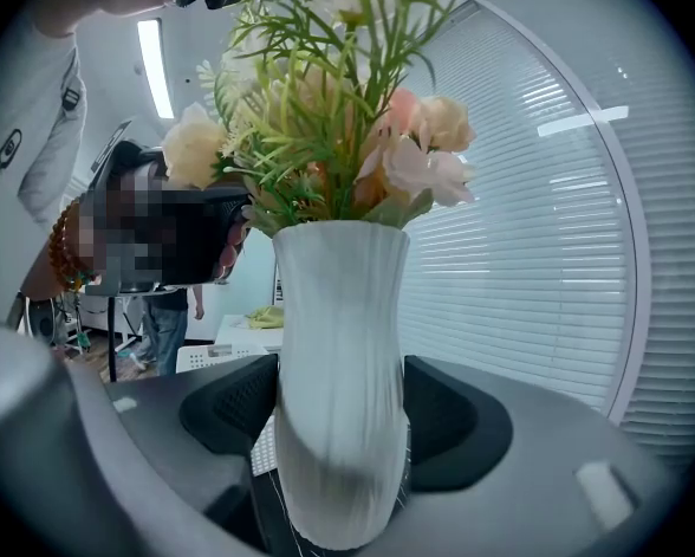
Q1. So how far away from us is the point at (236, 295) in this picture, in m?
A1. It's 2.504 m away.

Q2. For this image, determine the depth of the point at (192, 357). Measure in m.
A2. The camera is 0.418 m from the point at (192, 357).

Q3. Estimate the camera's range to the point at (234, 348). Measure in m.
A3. Depth: 0.518 m.

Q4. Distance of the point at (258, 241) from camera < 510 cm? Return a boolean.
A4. true

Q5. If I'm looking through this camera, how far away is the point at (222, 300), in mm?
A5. Maybe 2391 mm.

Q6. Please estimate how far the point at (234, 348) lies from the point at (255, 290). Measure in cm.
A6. They're about 239.6 cm apart.

